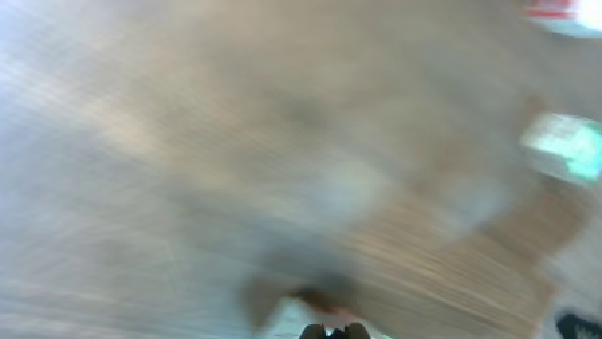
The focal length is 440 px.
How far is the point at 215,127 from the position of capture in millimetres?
186

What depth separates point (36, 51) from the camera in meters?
0.15

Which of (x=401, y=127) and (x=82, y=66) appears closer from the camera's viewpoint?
(x=82, y=66)

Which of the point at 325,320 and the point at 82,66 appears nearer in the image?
the point at 82,66

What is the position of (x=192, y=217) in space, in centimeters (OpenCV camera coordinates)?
(-4.6, 2.1, 19.1)

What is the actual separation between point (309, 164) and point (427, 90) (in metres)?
0.08

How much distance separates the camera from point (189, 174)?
0.612 ft

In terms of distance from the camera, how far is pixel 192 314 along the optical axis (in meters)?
0.20

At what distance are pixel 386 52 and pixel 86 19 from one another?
0.418 feet

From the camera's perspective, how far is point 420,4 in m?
0.21

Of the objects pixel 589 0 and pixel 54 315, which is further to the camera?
pixel 589 0

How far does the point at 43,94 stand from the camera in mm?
159

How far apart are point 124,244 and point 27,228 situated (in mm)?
33

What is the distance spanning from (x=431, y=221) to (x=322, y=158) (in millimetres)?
87

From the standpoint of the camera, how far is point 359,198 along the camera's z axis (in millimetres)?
227

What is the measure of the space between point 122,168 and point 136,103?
2.5 centimetres

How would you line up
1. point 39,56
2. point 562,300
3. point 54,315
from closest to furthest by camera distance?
point 39,56 → point 54,315 → point 562,300

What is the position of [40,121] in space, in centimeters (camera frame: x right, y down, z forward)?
(-9.0, -1.7, 16.0)

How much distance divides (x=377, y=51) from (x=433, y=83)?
40 mm

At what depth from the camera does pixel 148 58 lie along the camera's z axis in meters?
0.17

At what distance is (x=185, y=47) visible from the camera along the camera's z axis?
17.4cm

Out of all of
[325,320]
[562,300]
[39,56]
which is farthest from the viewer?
[562,300]

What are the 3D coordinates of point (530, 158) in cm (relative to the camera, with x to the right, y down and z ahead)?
(15.3, -0.7, 27.8)
